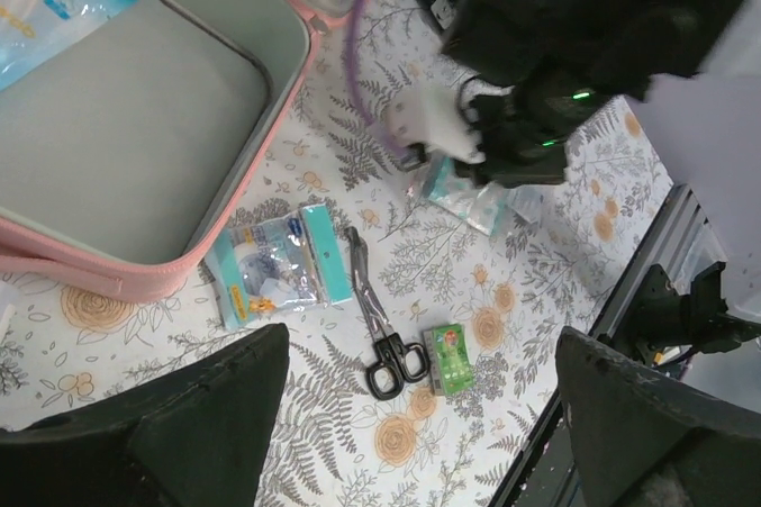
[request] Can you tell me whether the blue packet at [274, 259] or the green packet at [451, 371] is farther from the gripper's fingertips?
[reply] the green packet
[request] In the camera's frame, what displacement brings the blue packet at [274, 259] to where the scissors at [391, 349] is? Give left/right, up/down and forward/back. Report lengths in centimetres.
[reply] 8.1 cm to the right, 7.4 cm down, 5.7 cm forward
